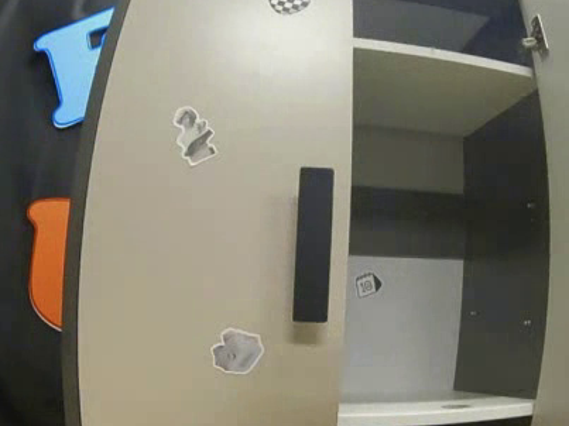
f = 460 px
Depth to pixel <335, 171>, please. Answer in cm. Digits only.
39.8
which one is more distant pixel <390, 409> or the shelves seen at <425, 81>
shelves seen at <425, 81>
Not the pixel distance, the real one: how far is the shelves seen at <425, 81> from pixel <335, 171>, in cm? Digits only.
20.8
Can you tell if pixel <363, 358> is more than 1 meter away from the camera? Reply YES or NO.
NO
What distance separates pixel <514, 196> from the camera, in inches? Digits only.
20.4
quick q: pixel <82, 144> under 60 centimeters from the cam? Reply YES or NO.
YES
